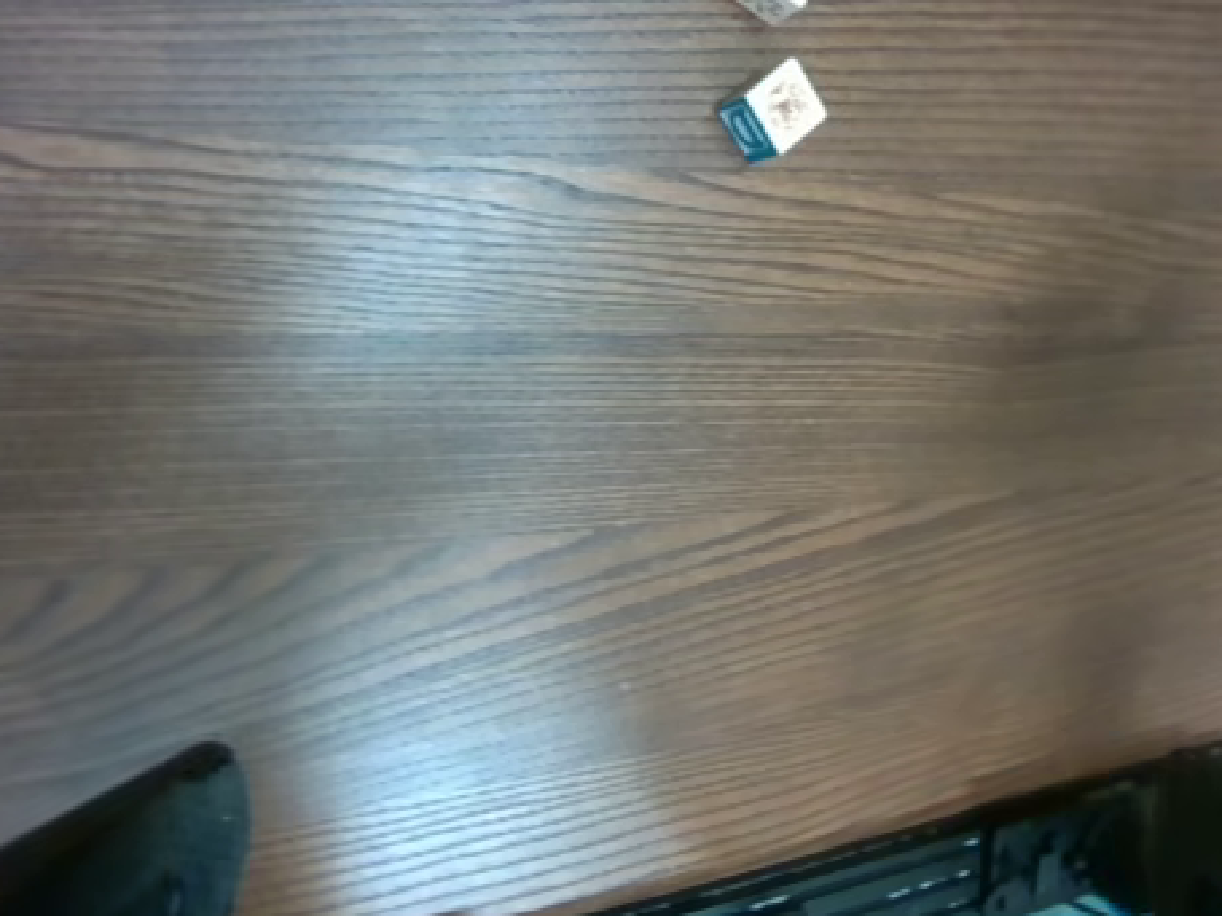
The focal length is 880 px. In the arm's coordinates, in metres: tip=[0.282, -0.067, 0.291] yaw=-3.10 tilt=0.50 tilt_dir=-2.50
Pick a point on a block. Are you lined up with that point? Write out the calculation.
Block: at (772, 111)
Where the gripper would land: (387, 443)
Error right in the image: about 0.161 m
Error up in the image: about 0.141 m
Image right, in the arm's axes = (cos(yaw), sin(yaw)) = (cos(-3.10), sin(-3.10)) = (-0.999, -0.042)
Image up, in the arm's axes = (-sin(yaw), cos(yaw)) = (0.042, -0.999)
Move = error right * image right + error up * image up = 0.161 * (-0.999, -0.042) + 0.141 * (0.042, -0.999) = (-0.155, -0.148) m
Goal = tip + move = (0.282, -0.067) + (-0.155, -0.148) = (0.127, -0.215) m
Distance to move = sqrt((-0.155)^2 + (-0.148)^2) = 0.214 m
Lined up (within 0.02 m)? 0.214 >= 0.02, so no
